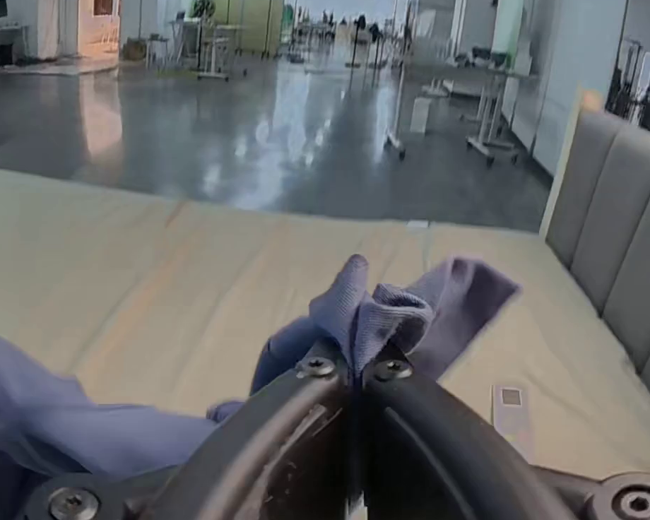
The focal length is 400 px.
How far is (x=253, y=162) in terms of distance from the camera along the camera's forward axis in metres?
2.61

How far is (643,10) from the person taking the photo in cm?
501.5

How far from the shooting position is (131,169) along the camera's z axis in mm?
2354

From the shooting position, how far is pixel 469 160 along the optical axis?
300.8 centimetres

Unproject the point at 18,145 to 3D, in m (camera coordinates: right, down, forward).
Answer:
(-2.468, -0.746, 2.528)

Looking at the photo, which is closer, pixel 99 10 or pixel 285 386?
pixel 285 386

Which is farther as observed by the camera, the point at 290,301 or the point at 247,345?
the point at 290,301

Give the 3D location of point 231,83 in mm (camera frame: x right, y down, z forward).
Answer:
(-1282, -2281, 4852)

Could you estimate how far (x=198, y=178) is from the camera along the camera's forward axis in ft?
7.68

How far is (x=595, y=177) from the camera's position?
0.69 meters

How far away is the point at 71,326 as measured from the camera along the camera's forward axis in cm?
57.8

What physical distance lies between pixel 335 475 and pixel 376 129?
3.70m

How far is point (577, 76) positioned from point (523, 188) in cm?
91.5

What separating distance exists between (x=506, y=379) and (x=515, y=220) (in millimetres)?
1808

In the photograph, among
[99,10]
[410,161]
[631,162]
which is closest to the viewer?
[631,162]

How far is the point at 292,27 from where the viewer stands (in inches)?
234.13

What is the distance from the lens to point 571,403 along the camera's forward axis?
0.51m

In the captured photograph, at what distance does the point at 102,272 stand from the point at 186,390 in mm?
329

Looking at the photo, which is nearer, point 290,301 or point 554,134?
point 290,301

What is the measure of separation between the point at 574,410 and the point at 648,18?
886.9 cm

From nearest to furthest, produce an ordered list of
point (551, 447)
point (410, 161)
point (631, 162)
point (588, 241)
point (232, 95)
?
point (551, 447) → point (631, 162) → point (588, 241) → point (410, 161) → point (232, 95)

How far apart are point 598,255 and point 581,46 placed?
239.4 cm

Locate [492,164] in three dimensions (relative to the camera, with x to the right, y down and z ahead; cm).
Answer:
(133.1, -72.2, 294.0)
